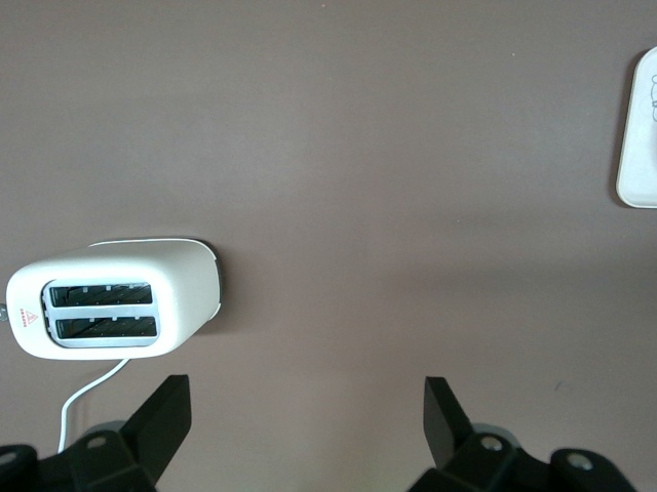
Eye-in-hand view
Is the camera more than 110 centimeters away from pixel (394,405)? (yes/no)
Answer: no
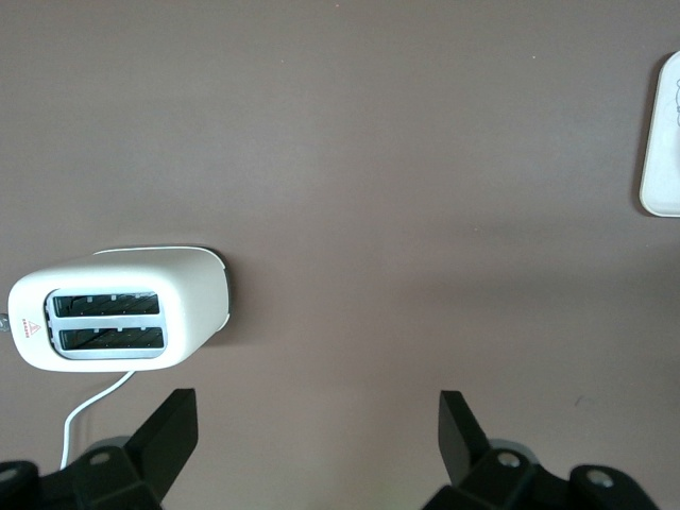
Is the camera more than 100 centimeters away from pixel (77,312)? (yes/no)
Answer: no
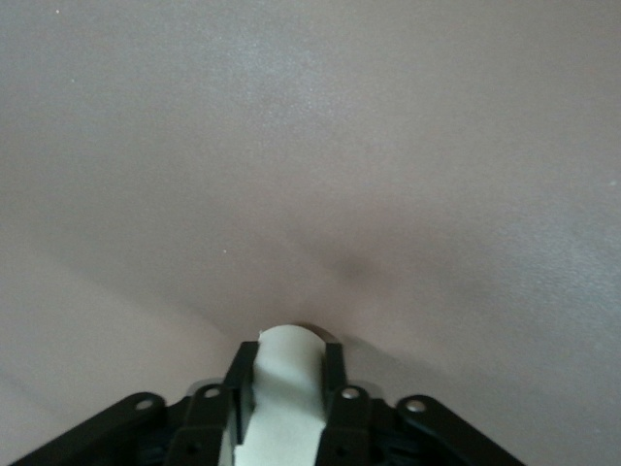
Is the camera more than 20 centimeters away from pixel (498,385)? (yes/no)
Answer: no
